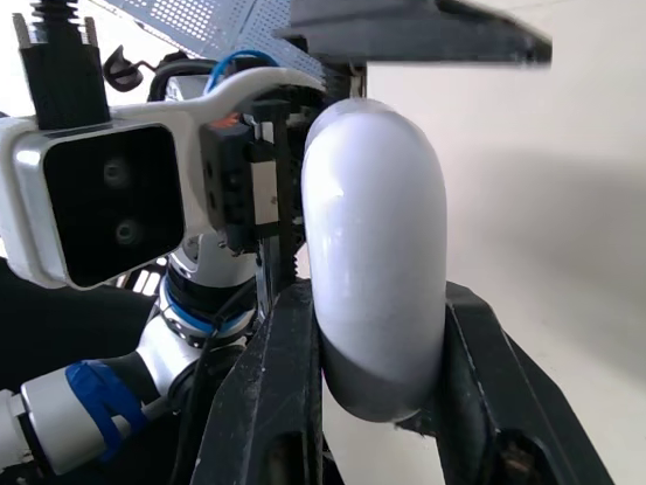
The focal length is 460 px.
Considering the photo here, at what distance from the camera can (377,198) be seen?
0.07 metres

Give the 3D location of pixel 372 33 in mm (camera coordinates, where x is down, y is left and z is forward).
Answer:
(-46, -11, 101)

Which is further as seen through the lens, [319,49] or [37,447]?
[37,447]

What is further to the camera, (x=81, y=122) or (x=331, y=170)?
(x=81, y=122)

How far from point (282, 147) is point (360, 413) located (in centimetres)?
8.8

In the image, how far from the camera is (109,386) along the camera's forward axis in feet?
1.04

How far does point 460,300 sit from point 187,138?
105 millimetres

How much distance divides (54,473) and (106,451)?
3.2 centimetres

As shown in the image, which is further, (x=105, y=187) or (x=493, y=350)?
(x=105, y=187)

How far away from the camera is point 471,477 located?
0.06 metres

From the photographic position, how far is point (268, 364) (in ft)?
0.22

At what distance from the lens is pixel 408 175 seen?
6.5 cm

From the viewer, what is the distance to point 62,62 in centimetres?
11.7

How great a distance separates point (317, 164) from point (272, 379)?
32 mm

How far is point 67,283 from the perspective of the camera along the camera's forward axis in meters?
0.12

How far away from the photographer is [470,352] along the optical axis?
6.5 cm

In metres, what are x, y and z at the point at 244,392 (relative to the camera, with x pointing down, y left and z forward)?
(0.020, 0.011, 0.063)

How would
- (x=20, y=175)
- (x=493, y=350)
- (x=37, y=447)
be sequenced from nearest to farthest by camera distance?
(x=493, y=350)
(x=20, y=175)
(x=37, y=447)

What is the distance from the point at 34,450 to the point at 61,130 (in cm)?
25.6

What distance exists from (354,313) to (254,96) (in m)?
0.12

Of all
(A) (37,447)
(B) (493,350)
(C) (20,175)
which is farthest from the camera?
(A) (37,447)

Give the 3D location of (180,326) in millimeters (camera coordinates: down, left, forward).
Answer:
(57, 97, 312)

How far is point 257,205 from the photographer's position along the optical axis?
0.458 feet
